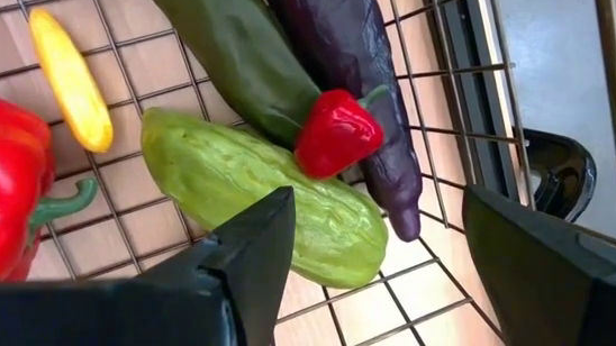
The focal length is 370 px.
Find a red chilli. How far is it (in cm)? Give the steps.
Position in the image: (335, 134)
Endpoints: (298, 162), (366, 108)
Apparent span = √((366 - 298)² + (162 - 108)²) = 87 px
True span ≈ 3.6 cm
Depth = focal length · true span / apparent span = 370 · 3.6 / 87 = 15.3 cm
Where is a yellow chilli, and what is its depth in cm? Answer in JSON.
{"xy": [70, 79], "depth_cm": 15.6}
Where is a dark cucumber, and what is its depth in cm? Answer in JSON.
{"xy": [225, 42], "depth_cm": 14.9}
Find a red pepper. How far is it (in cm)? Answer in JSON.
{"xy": [8, 184], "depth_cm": 11.7}
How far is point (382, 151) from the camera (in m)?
0.174
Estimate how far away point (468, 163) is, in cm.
19.6
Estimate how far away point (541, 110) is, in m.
1.189
